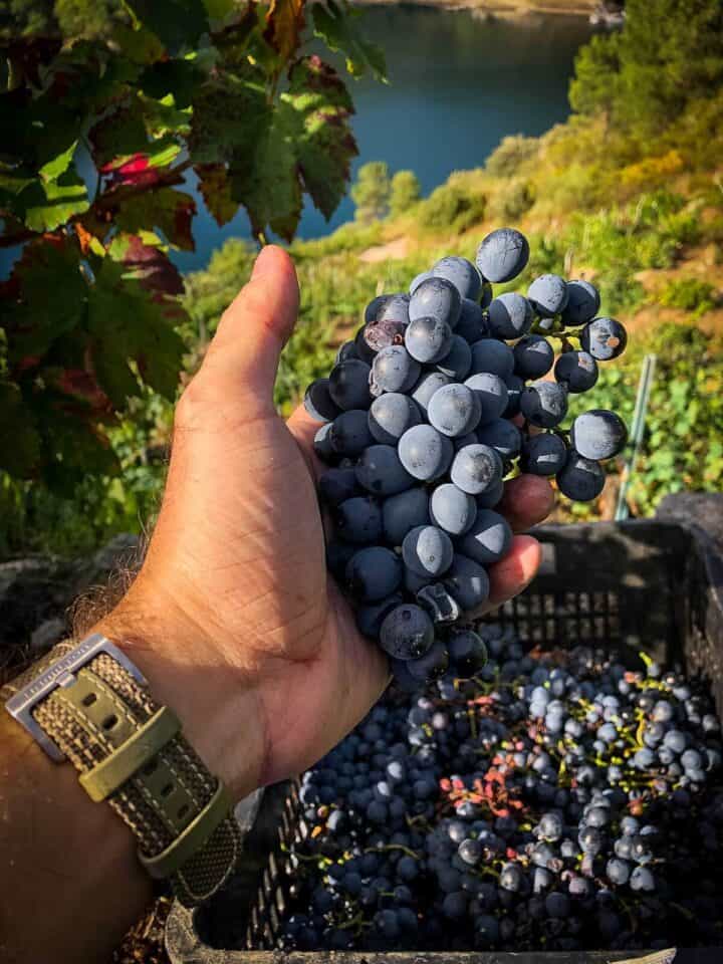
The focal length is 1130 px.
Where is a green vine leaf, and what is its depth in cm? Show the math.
Location: (279, 143)
Opposite edges: (197, 102), (345, 179)
Span in the image = sqrt((345 - 197)**2 + (179 - 102)**2) = 167 px
Actual span ~ 8.0 cm
Depth = focal length * actual span / span in the image = 1130 * 8.0 / 167 = 54.1 cm
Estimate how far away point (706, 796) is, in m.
0.57
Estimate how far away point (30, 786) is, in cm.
36.4
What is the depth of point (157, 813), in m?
0.37
